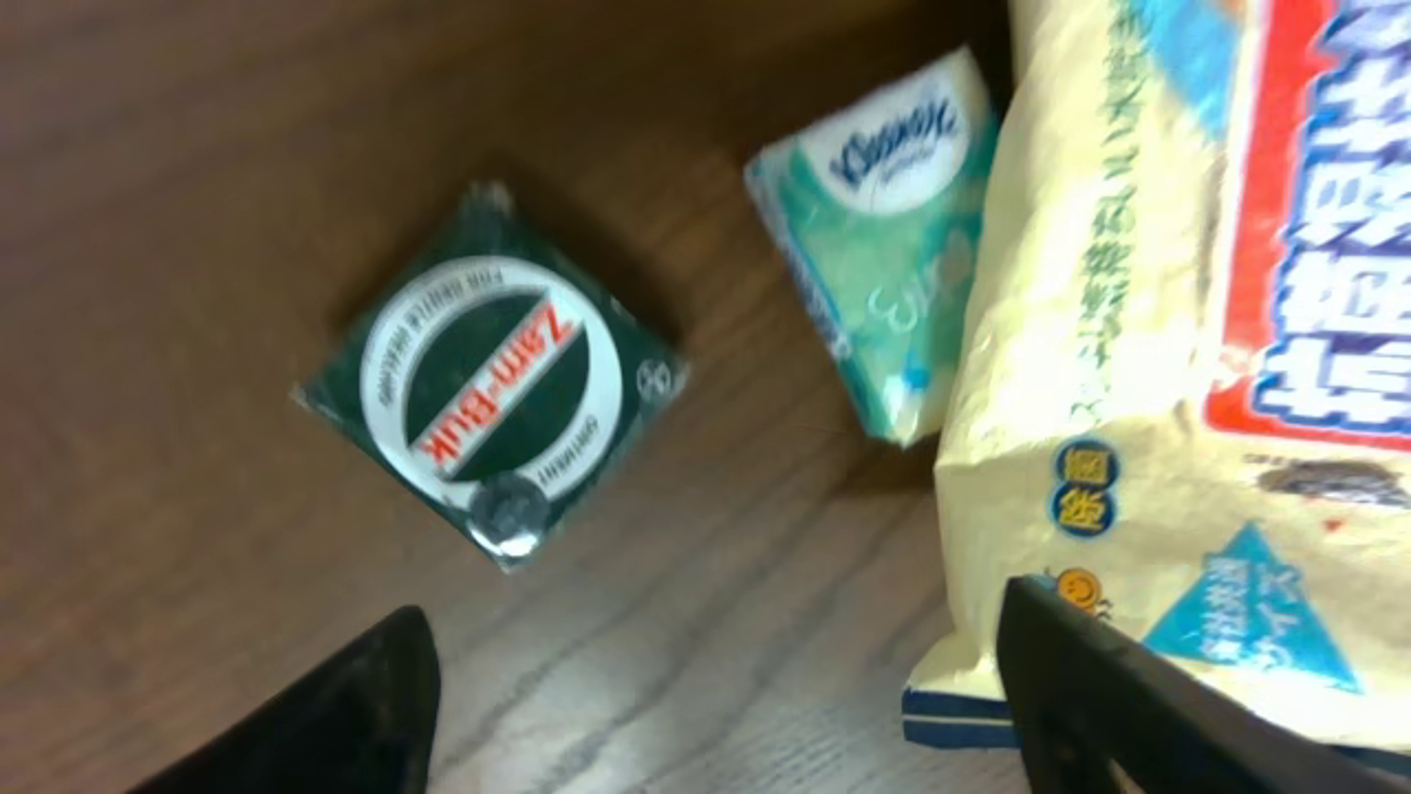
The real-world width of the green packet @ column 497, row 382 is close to 6.1 cm.
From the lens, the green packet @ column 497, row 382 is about 15.7 cm away.
